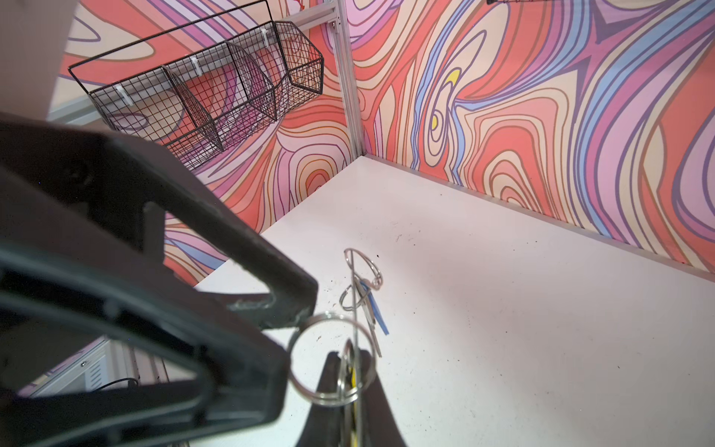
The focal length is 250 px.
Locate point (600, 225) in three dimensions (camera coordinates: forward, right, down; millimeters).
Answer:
(488, 505, 5)

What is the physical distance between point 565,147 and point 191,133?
2.397ft

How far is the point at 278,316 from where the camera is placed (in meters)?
0.081

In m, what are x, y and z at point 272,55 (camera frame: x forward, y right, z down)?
(0.564, -0.160, -0.354)

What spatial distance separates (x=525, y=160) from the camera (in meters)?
0.525

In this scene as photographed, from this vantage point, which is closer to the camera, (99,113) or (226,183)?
(99,113)

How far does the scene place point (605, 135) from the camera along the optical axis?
417 millimetres

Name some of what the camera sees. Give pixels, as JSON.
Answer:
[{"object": "blue-tagged key", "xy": [375, 312]}]

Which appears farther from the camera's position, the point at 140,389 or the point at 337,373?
the point at 337,373

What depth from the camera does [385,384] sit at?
0.381m

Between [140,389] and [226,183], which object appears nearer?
[140,389]

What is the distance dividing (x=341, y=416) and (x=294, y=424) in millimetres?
386

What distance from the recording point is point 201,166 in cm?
57.4

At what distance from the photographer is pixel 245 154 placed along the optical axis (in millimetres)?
631

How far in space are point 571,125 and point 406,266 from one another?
37.7 cm

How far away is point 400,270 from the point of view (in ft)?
1.675

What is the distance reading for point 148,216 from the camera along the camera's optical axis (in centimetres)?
8.1
